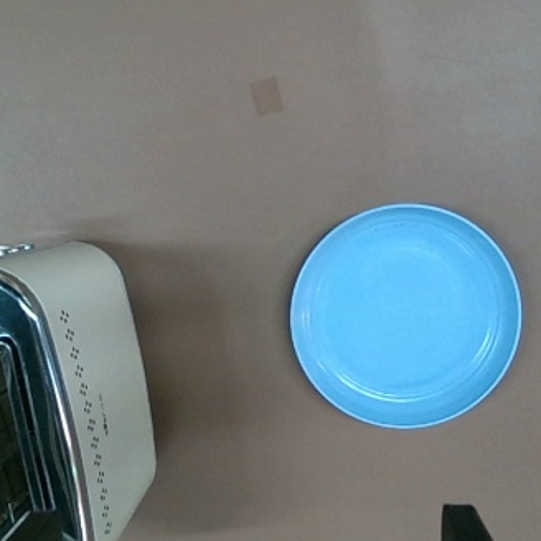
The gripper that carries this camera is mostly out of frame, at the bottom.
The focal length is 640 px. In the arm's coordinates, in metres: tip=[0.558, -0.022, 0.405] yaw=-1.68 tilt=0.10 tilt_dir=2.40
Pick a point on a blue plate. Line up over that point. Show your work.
Blue plate: pixel (408, 307)
Where the gripper would land: (312, 271)
Gap right in the picture ≈ 0.083 m
Gap up in the picture ≈ -0.035 m
Picture right, in the arm's axes = (cos(yaw), sin(yaw)) = (cos(-1.68), sin(-1.68)) = (-0.109, -0.994)
Picture up, in the arm's axes = (-sin(yaw), cos(yaw)) = (0.994, -0.109)
Move = gap right × picture right + gap up × picture up = 0.083 × (-0.109, -0.994) + (-0.035) × (0.994, -0.109) = (-0.044, -0.079) m
New position = tip + move = (0.558, -0.022) + (-0.044, -0.079) = (0.514, -0.101) m
Distance to move = √((-0.044)² + (-0.079)²) = 0.090 m
Lined up already (within 0.02 m)? 0.090 ≥ 0.02, so no
